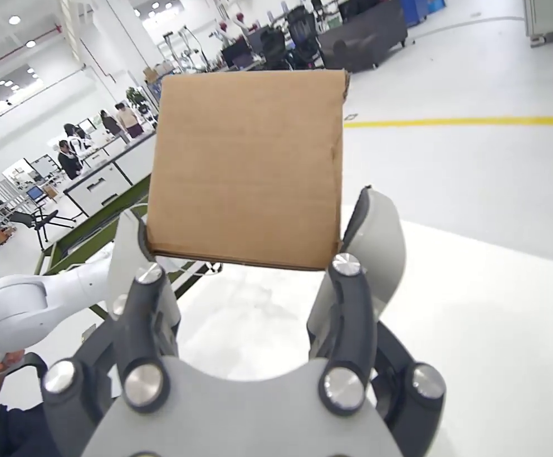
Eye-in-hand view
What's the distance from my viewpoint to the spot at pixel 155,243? 0.11 meters
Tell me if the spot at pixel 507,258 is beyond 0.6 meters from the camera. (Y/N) N
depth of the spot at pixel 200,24 5.04 meters
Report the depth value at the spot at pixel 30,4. 3.85 meters
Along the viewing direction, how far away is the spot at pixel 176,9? 4.87 meters
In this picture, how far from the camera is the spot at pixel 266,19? 4.83 meters
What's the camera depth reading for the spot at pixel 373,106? 2.31 meters
